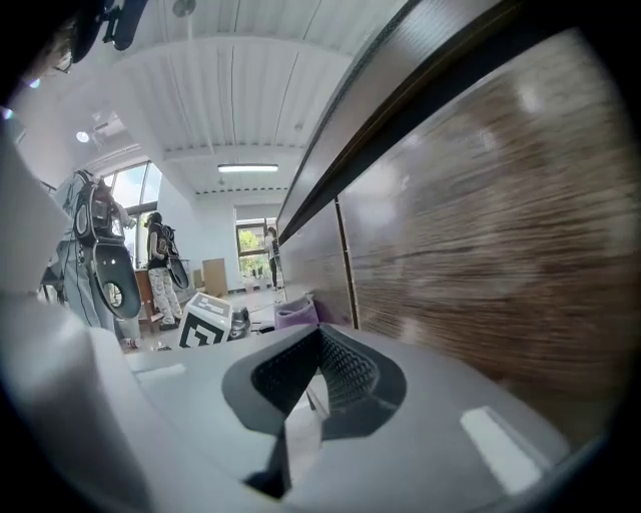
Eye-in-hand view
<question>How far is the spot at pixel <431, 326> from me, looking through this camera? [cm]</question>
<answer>7.3 centimeters</answer>
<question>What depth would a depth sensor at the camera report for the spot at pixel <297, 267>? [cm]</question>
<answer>30.9 centimeters</answer>
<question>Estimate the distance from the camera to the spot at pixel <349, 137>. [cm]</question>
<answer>10.3 centimeters</answer>
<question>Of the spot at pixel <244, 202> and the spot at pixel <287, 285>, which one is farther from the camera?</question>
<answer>The spot at pixel <244, 202></answer>
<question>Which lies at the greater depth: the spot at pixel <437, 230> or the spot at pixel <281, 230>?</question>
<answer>The spot at pixel <281, 230></answer>
